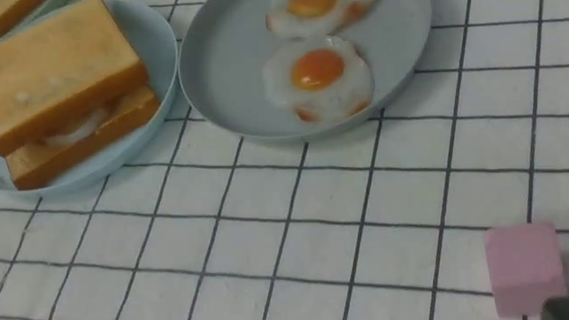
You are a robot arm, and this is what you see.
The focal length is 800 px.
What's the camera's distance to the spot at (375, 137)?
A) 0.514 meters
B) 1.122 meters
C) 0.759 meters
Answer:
A
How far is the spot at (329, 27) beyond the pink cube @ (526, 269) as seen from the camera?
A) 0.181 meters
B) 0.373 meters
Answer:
A
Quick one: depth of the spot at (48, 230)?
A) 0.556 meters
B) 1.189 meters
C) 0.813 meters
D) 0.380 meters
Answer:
A
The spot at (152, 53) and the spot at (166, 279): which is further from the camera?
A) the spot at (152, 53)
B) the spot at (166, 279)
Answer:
A
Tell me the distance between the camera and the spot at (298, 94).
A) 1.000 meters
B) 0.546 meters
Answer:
B
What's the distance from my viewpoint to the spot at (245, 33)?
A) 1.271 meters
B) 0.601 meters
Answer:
B
